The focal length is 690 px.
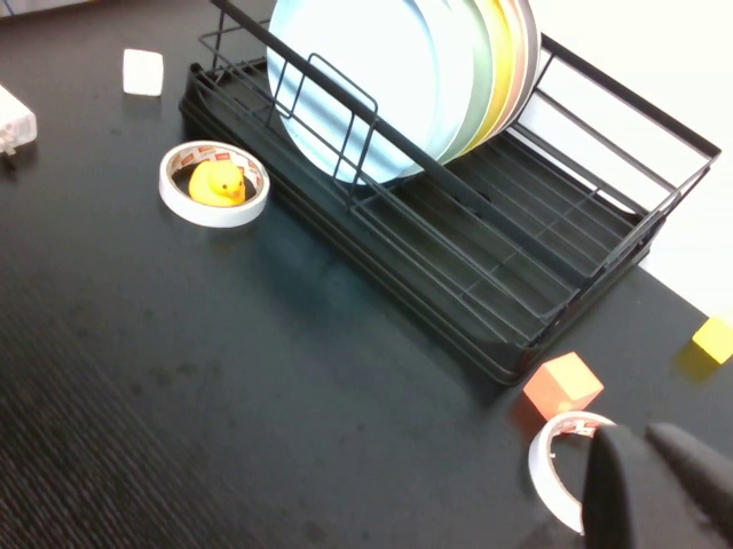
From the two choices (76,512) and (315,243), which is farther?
(315,243)

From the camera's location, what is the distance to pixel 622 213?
0.743 meters

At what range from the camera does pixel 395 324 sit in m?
0.561

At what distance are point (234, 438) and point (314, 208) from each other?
0.238 meters

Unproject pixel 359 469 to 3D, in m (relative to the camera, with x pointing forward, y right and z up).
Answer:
(0.467, -0.004, -0.121)

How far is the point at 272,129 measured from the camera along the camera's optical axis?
26.21 inches

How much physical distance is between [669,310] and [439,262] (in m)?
0.233

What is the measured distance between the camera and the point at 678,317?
66.3cm

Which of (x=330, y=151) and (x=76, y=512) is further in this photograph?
(x=330, y=151)

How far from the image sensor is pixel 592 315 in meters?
0.633

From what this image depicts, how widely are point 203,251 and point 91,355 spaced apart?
0.127 m

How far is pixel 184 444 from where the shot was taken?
0.446 metres

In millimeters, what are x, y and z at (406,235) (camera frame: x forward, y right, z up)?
(629, 38, 50)

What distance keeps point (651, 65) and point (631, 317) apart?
25.1 cm

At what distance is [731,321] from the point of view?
2.073 ft

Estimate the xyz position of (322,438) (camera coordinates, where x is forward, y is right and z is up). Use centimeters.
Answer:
(47.6, -2.9, -10.2)

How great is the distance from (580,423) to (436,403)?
4.38 inches

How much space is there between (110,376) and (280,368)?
0.114 metres

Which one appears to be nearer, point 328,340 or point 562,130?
point 328,340

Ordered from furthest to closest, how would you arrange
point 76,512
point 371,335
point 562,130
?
point 562,130 → point 371,335 → point 76,512

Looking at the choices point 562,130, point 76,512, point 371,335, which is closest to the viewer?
point 76,512

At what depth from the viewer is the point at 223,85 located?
692 mm

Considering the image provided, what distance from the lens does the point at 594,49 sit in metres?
0.715
